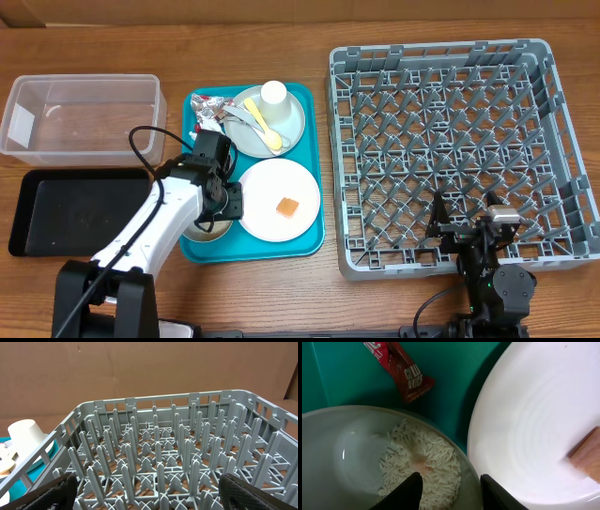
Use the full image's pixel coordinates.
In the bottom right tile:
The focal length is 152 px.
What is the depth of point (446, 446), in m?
0.11
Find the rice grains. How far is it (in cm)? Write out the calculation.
Location: (428, 463)
Endpoints: (385, 456), (460, 476)
Apparent size = √((460 - 385)² + (476 - 456)²) = 78 px
Actual size ≈ 5.9 cm
Distance from the camera = focal length · actual size / apparent size = 152 · 5.9 / 78 = 11.5 cm
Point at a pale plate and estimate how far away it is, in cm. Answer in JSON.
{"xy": [534, 412], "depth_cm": 11.5}
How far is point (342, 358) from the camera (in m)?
0.10
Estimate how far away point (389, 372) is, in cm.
9.9
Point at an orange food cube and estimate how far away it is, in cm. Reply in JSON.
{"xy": [586, 454], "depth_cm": 11.6}
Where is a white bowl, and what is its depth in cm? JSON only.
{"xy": [348, 449], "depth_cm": 11.3}
